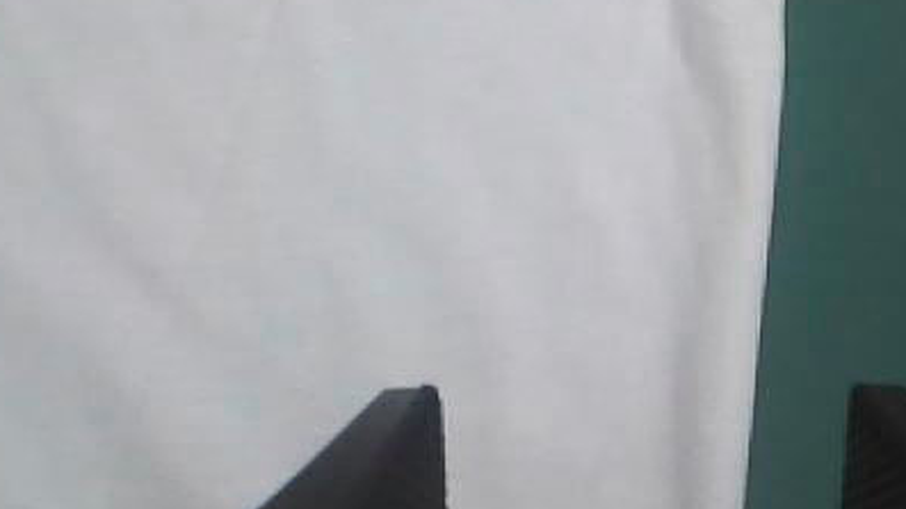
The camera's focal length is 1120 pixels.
Any T-shirt in view?
yep
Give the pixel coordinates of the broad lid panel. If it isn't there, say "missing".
missing
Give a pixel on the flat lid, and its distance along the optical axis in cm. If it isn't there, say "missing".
missing
